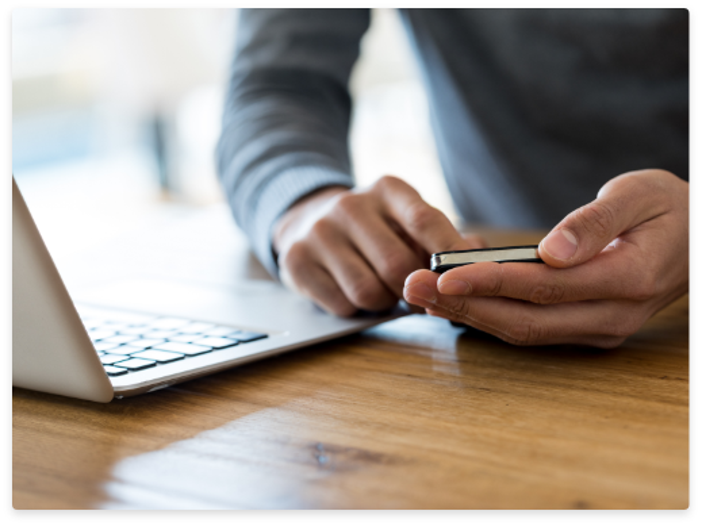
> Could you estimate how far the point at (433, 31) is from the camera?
Approximately 117.2 centimeters.
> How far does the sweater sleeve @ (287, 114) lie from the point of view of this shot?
Approximately 104.0 centimeters.
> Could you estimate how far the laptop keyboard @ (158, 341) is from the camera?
Approximately 67.5 centimeters.
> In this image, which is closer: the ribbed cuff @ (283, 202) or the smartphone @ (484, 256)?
The smartphone.
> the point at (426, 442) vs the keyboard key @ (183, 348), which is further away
The keyboard key @ (183, 348).
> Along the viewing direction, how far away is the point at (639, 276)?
Approximately 64.5 centimeters.
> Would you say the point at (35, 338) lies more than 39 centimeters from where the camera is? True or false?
True.
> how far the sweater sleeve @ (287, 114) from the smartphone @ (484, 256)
Approximately 47.0 centimeters.
